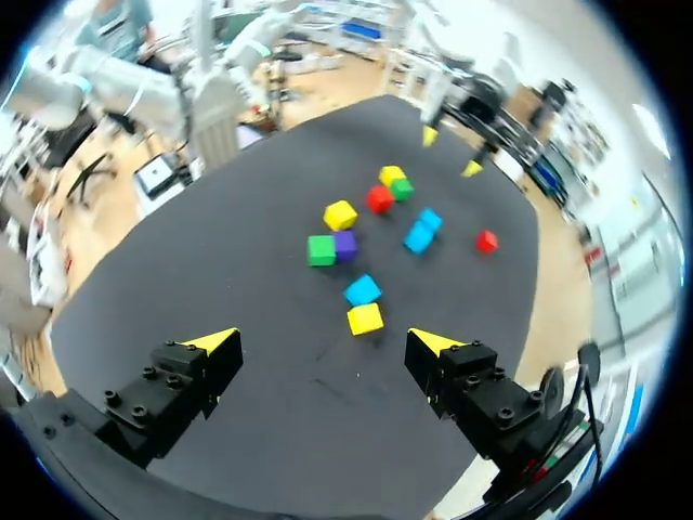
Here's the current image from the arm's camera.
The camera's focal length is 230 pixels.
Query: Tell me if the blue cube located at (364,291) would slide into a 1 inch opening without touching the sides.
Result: No.
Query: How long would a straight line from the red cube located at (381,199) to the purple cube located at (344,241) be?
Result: 4.1 inches.
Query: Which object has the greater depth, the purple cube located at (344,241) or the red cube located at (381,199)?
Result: The red cube.
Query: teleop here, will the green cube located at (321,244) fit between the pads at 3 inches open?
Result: Yes.
